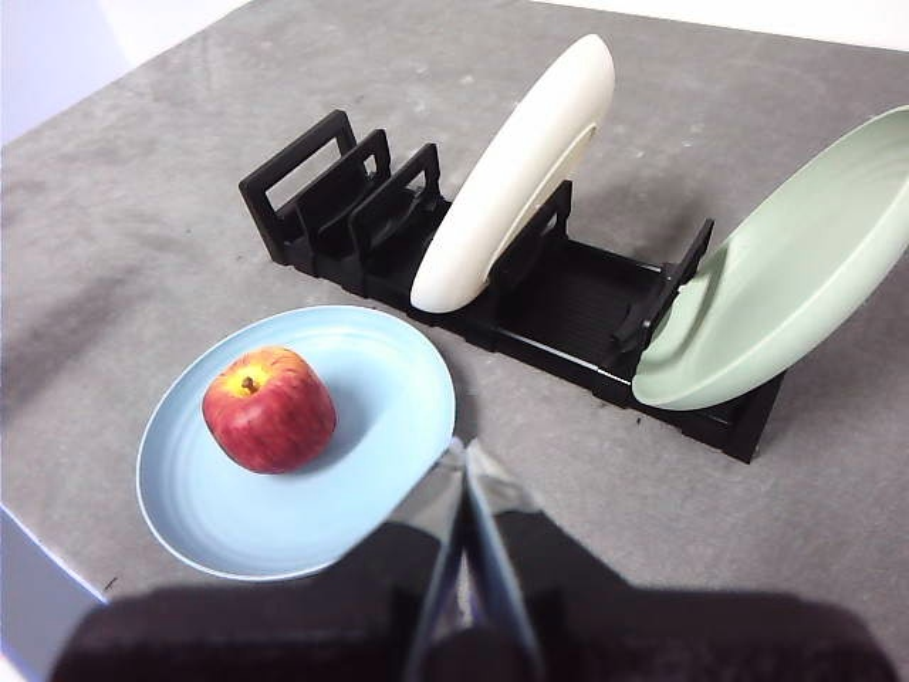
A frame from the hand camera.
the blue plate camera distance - 15.0 in.
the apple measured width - 2.9 in.
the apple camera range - 13.8 in.
